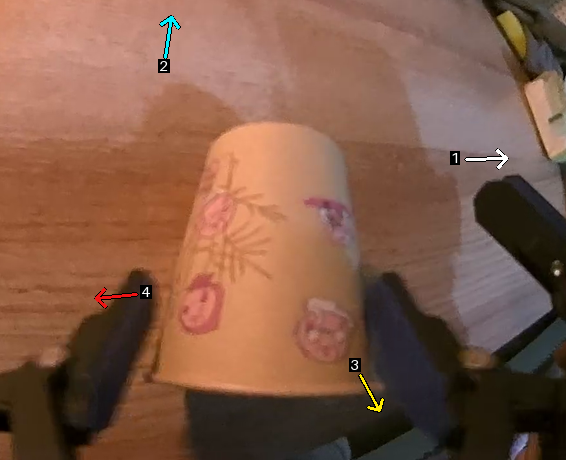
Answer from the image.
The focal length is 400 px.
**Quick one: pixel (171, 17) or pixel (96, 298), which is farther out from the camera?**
From the camera's viewpoint, the farther of pixel (96, 298) and pixel (171, 17) is pixel (171, 17).

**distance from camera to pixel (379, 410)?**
Seen from the camera, pixel (379, 410) lies at a depth of 18.9cm.

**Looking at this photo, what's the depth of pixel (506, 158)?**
Seen from the camera, pixel (506, 158) lies at a depth of 31.3cm.

